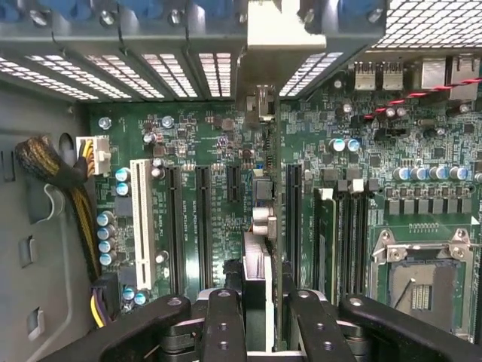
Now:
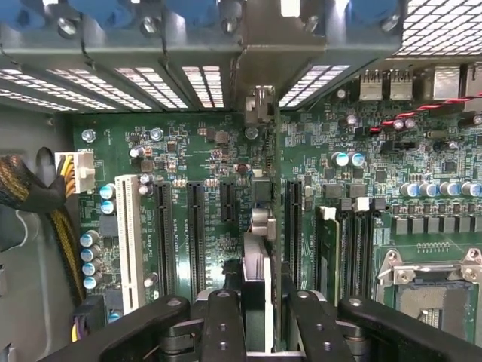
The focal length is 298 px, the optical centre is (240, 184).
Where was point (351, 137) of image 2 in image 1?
[347, 125]
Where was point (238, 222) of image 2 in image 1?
[243, 204]
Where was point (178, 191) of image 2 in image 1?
[187, 175]
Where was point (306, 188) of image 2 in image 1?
[305, 172]
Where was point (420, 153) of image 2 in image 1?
[411, 140]
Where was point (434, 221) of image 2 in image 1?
[424, 203]
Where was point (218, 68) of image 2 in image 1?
[229, 55]
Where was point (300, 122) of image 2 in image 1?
[300, 111]
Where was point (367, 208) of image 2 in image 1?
[361, 189]
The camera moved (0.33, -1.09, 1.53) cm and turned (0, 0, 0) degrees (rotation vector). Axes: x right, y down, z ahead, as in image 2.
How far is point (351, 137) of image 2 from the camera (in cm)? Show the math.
In image 1: (347, 125)
Lens distortion: small
With the camera's turn undone = (347, 125) rotated by (0, 0, 0) degrees = (347, 125)
Disparity in y = 125 - 137 = -12 px
Pixels from centre = 125 - 184 = -59 px
Depth = (focal length * move down - pixels from centre * move ahead) / disparity = (298 * (-1.09) - (-59) * 1.53) / (-12) = (-324.82 - (-90.27)) / (-12) = -234.55 / (-12) = 19.5 cm
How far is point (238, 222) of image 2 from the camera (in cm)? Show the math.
In image 1: (243, 204)
Lens distortion: small
With the camera's turn undone = (243, 204) rotated by (0, 0, 0) degrees = (243, 204)
Disparity in y = 204 - 222 = -18 px
Pixels from centre = 204 - 184 = 20 px
Depth = (focal length * move down - pixels from centre * move ahead) / disparity = (298 * (-1.09) - 20 * 1.53) / (-18) = (-324.82 - 30.6) / (-18) = -355.42 / (-18) = 19.7 cm
